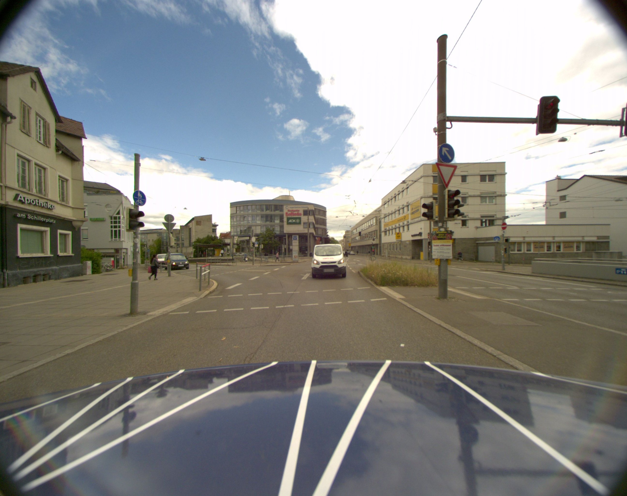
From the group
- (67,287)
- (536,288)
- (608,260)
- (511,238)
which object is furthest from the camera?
(511,238)

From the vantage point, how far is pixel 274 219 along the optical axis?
7043 cm

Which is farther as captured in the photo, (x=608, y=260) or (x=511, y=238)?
(x=511, y=238)

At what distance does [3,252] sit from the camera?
11119 mm

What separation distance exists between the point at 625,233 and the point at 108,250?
7430cm

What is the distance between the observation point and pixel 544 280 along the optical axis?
12486 mm

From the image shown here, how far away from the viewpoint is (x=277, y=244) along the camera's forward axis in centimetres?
6357

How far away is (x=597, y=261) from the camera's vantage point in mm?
14402

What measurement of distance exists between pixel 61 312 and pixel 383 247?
57122 mm

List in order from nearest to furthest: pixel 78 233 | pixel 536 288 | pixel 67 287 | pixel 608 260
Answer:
pixel 536 288 < pixel 67 287 < pixel 608 260 < pixel 78 233

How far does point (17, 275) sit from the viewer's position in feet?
38.2

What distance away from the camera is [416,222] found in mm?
36918

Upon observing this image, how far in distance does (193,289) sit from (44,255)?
12.2m

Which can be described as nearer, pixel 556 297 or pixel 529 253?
pixel 556 297

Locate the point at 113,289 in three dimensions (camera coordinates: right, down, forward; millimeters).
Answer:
(-10103, 1953, 11035)

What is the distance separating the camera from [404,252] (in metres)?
42.6

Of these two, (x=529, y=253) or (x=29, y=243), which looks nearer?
(x=29, y=243)

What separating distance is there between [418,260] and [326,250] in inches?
931

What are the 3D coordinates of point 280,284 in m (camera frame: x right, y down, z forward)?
(-1.74, 1.73, 11.14)

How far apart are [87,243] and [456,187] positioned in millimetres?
53755

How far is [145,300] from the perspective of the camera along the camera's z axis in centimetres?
788

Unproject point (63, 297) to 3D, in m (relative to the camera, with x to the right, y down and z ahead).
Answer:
(-10.57, 1.95, 9.27)

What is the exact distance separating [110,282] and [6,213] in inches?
219
